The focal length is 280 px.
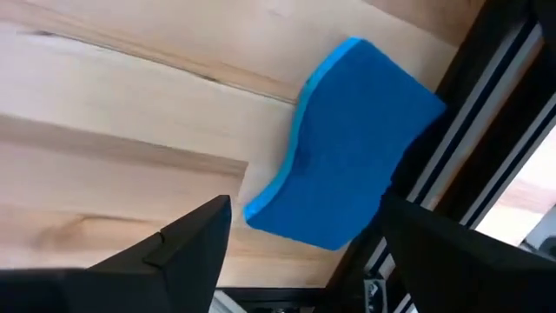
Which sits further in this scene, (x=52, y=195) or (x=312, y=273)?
(x=312, y=273)

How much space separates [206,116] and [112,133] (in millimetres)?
43

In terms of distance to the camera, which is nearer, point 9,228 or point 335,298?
point 9,228

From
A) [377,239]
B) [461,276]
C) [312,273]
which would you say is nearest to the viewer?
[461,276]

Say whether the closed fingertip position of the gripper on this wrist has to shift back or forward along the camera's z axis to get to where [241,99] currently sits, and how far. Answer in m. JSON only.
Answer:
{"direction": "forward", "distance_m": 0.026}

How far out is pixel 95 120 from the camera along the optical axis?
12.3 centimetres

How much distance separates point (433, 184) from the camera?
0.169 meters

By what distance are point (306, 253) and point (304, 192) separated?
62 millimetres

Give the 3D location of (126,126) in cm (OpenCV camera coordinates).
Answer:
(-7.2, -1.4, 12.8)

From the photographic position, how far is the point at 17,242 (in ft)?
0.460

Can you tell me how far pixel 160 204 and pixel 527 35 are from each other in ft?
0.670

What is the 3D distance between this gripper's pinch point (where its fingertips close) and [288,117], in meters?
0.055

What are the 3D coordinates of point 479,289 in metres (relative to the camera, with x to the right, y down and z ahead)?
(0.043, 0.029, 0.060)

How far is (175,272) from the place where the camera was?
63mm

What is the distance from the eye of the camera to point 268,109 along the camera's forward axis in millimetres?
142

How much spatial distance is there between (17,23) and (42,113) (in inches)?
1.34

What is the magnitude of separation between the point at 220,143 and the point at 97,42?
66 mm

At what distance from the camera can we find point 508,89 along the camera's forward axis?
0.491 ft

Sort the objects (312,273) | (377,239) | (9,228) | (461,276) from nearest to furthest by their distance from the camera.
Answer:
(461,276)
(9,228)
(377,239)
(312,273)

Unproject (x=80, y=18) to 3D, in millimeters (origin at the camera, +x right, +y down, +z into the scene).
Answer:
(-76, -52, 105)

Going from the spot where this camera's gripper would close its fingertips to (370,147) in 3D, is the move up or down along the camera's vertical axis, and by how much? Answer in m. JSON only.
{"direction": "up", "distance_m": 0.024}

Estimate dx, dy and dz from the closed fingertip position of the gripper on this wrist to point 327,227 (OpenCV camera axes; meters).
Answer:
(0.018, 0.026, 0.070)

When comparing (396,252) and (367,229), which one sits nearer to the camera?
(396,252)

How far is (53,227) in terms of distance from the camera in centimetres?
14.1

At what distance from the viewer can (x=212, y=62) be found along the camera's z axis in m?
0.124

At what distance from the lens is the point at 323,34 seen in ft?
0.429

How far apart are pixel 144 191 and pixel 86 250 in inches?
1.97
